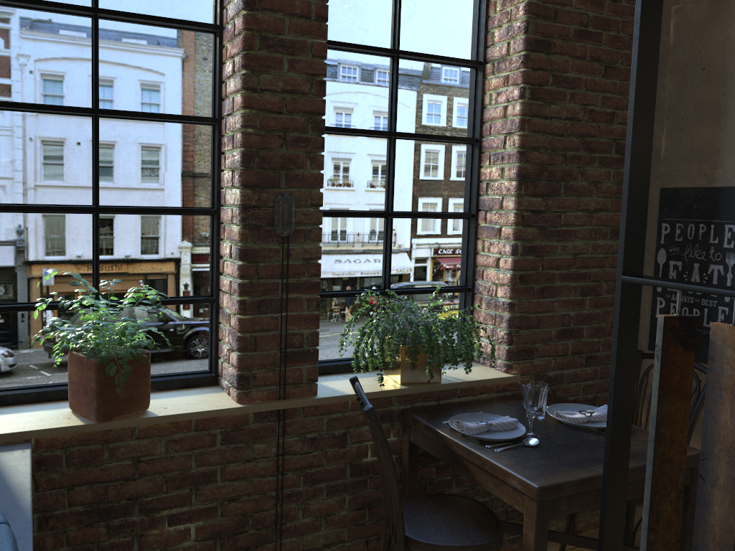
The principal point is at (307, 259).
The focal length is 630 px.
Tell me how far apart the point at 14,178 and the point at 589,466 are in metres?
2.11

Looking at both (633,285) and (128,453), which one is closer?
(633,285)

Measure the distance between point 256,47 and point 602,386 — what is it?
220 centimetres

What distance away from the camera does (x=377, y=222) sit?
2.74 meters

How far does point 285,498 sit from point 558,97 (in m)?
1.99

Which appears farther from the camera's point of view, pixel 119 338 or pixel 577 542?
pixel 577 542

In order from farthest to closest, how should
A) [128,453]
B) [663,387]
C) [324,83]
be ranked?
[324,83] → [128,453] → [663,387]

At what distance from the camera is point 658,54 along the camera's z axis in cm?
105

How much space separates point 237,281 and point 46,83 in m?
0.94

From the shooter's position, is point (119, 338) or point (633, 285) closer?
point (633, 285)

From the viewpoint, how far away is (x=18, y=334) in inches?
86.7

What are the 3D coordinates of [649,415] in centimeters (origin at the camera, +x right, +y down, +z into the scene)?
(162, 74, 300)

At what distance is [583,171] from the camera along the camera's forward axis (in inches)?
110

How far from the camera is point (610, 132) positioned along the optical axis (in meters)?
2.85

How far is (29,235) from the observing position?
7.18ft

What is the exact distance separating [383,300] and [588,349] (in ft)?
3.28

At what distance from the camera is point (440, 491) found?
266 centimetres

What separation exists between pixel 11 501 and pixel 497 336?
2.01 meters

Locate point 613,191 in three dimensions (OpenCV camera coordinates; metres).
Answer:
(1.40, -0.31, 2.89)

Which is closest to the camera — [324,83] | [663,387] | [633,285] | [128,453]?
[663,387]

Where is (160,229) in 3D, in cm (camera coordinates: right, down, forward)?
(-55, -11, 237)

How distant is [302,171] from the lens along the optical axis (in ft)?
7.46

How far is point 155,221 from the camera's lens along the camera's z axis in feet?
7.73
